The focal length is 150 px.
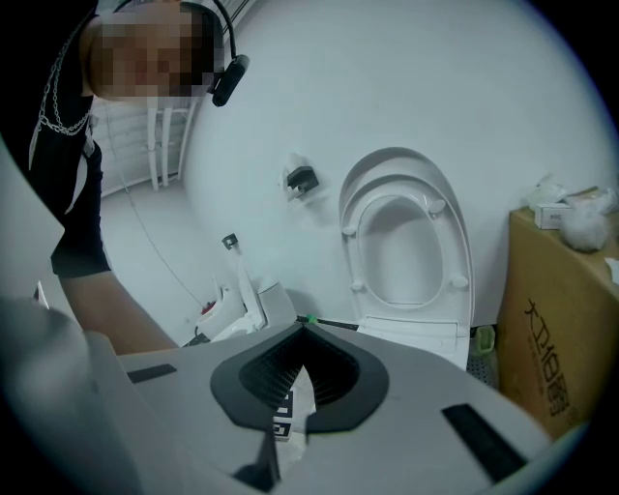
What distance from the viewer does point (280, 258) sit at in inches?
44.50

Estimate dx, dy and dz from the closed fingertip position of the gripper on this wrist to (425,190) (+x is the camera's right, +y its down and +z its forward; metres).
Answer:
(0.283, -0.192, 0.165)

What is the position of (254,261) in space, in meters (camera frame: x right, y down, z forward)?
(-0.515, 0.109, 1.408)

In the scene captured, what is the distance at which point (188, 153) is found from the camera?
1.430 metres

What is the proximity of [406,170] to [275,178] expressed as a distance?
71.9cm

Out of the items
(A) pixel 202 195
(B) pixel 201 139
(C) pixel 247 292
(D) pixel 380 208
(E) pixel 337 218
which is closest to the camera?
(D) pixel 380 208

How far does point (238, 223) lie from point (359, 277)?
1.217 m

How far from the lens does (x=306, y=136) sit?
604mm

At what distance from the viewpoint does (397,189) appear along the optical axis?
31.5 centimetres

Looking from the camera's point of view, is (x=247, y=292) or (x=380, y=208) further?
(x=247, y=292)

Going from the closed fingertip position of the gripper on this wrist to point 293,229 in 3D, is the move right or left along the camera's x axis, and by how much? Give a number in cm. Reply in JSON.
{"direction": "left", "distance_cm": 7.6}

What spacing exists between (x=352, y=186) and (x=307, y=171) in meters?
0.288

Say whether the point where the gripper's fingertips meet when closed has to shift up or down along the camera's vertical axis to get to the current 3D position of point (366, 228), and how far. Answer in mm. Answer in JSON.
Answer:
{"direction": "up", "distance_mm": 123}

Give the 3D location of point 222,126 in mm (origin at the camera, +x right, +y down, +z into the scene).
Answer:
(-682, -1018, 879)

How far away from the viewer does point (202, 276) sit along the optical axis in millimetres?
2023

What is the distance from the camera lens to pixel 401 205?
0.365 meters

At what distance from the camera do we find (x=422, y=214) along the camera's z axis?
1.100 ft

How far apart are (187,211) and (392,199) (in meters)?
2.823

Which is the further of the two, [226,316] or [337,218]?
[226,316]

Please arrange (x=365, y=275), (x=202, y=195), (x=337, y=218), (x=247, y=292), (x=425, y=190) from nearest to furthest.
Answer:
1. (x=425, y=190)
2. (x=365, y=275)
3. (x=337, y=218)
4. (x=247, y=292)
5. (x=202, y=195)

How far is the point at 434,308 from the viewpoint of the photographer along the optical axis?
1.049ft

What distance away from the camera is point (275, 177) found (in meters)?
0.824

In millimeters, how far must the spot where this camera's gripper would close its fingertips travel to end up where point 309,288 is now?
1004

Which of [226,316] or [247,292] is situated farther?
[226,316]

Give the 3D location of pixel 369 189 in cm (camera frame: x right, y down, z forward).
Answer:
(17.4, -16.7, 36.5)

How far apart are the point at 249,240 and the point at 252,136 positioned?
857 mm

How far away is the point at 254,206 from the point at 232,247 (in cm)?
77.9
